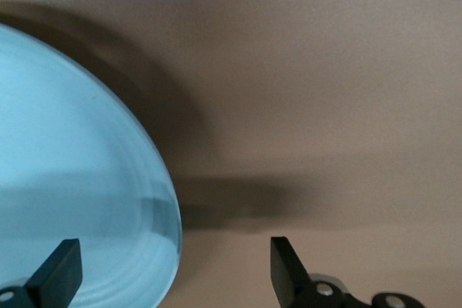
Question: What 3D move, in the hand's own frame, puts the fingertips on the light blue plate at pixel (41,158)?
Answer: left by 0.070 metres, up by 0.042 metres, forward by 0.007 metres

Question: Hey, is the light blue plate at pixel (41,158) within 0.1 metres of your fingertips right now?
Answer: yes

